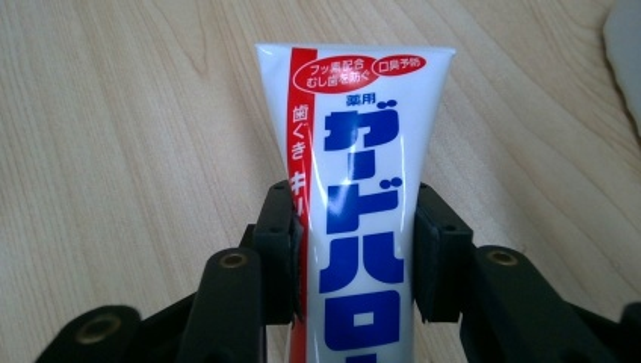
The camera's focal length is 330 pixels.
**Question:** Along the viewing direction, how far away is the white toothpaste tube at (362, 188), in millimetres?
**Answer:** Around 80 millimetres.

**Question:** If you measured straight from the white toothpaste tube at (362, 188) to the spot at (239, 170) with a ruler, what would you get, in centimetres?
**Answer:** Around 6.6 centimetres.

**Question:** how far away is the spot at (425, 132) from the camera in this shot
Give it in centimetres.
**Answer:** Roughly 8.1 centimetres from the viewpoint.

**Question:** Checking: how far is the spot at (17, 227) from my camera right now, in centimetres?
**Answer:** Estimated at 12.9 centimetres.

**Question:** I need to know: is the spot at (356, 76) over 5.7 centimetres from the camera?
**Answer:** yep

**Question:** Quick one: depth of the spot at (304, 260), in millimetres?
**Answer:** 82 millimetres from the camera.

